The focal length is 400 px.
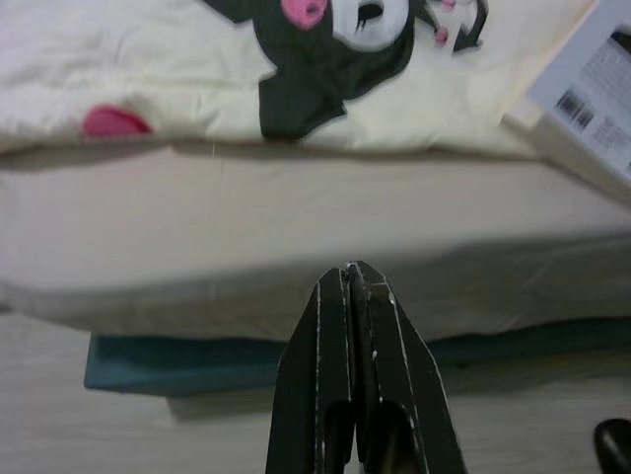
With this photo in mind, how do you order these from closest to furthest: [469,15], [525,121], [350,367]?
[350,367], [525,121], [469,15]

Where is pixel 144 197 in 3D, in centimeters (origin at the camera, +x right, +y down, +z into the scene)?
(-14.2, -3.3, 32.3)

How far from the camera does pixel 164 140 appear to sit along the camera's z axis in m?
0.332

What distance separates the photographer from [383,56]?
30.9 centimetres

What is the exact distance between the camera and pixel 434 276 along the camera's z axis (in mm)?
308

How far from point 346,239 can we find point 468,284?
0.109m

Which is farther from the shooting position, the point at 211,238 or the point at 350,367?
the point at 211,238

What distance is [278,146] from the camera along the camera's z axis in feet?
1.042

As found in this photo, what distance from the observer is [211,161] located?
0.323 m

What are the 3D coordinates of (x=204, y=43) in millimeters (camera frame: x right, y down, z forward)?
(-91, -152, 315)

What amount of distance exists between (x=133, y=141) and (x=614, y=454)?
730 millimetres

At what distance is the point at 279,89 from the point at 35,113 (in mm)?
192

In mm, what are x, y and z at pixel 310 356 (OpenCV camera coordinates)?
(-2, 21, 74)

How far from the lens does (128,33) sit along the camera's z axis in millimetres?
321

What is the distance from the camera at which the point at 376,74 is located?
307 millimetres

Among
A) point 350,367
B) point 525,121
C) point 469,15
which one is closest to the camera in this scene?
point 350,367

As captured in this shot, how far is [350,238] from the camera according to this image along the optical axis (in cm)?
29.3

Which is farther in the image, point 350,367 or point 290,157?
point 290,157

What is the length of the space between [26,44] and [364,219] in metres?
0.315

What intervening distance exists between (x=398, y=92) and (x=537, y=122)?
97 mm

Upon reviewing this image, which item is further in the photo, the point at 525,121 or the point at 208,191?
the point at 208,191

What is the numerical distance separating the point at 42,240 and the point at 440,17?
1.175 feet

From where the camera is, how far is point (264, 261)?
11.72 inches
